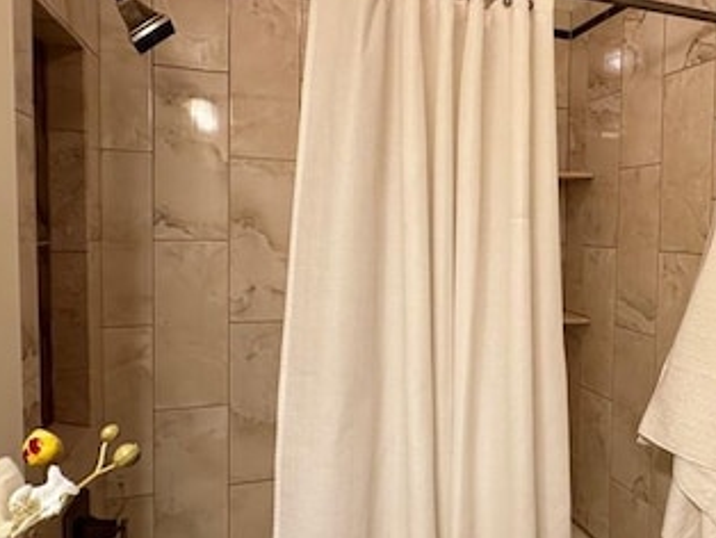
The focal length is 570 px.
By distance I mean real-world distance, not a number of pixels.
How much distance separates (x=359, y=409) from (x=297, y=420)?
0.11 m

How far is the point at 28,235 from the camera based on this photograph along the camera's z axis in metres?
1.23

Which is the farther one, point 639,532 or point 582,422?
point 582,422

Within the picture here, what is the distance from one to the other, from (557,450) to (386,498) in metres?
0.37

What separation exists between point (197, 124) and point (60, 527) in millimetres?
1107

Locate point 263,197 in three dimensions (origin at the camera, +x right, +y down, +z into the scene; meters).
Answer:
(-0.27, -0.23, 1.91)

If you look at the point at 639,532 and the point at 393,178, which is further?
the point at 639,532

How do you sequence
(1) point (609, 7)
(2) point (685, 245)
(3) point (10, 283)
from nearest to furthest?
(3) point (10, 283), (2) point (685, 245), (1) point (609, 7)

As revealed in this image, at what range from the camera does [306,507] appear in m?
1.11

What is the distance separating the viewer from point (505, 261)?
3.69 feet

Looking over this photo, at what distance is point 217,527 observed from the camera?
6.49ft

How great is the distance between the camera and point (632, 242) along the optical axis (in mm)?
1579

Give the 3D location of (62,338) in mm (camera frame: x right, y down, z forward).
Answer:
(-700, 170, 1629)

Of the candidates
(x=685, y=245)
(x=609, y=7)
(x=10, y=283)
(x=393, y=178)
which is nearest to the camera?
(x=10, y=283)

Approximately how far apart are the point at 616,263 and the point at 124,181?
150cm

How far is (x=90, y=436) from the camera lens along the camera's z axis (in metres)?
1.72

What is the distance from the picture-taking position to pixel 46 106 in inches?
63.8

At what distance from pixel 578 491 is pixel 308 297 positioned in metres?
1.39

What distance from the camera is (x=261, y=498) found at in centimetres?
199

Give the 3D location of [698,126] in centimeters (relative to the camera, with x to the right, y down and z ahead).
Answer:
(89, -37, 131)

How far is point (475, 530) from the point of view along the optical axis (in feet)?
3.77

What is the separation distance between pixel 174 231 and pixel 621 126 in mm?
1419

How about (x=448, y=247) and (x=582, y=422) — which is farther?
(x=582, y=422)
